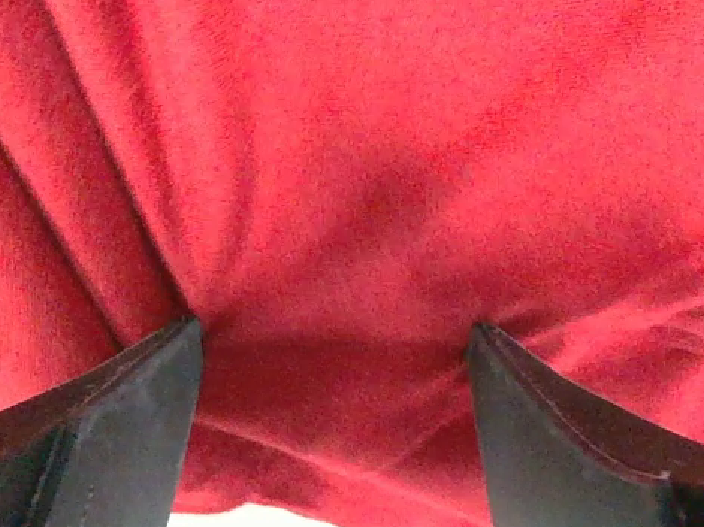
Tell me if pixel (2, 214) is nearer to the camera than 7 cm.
no
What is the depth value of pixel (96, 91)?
10.9 cm
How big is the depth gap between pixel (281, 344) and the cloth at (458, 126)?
3.4 cm
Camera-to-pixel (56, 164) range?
11.6 cm
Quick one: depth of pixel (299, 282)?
13.3 cm
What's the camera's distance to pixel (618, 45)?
9.8 cm
